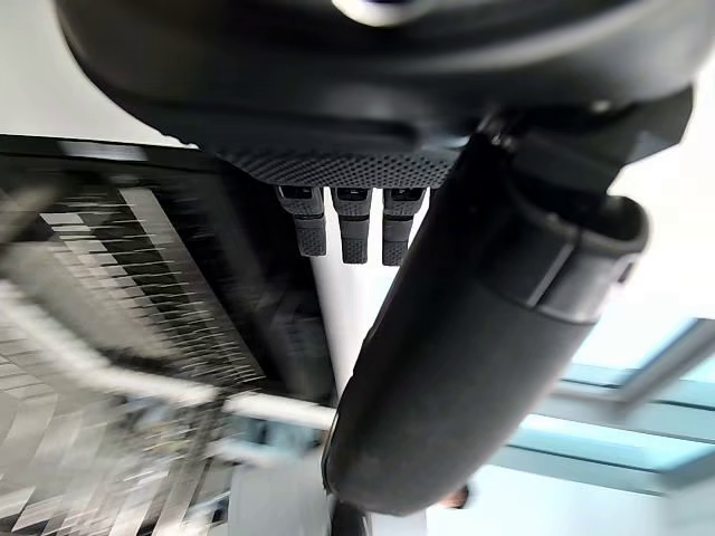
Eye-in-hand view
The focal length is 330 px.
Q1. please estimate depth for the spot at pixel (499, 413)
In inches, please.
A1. 2.0

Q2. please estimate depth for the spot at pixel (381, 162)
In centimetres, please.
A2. 7.7

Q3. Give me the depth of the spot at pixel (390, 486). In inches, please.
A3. 2.5

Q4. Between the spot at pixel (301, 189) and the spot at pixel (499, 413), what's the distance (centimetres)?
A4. 9.5

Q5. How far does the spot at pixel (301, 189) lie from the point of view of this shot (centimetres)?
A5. 11.6

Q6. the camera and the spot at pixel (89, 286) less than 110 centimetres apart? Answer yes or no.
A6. Yes.

